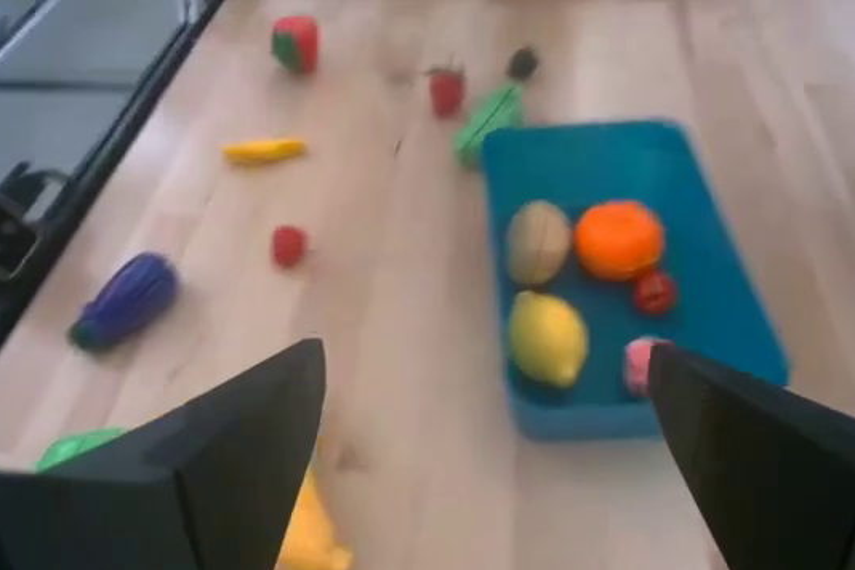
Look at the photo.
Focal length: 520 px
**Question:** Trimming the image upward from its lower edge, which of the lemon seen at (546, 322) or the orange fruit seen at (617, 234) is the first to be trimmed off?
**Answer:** the lemon

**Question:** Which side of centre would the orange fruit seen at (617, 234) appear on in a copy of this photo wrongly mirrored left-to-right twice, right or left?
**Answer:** right

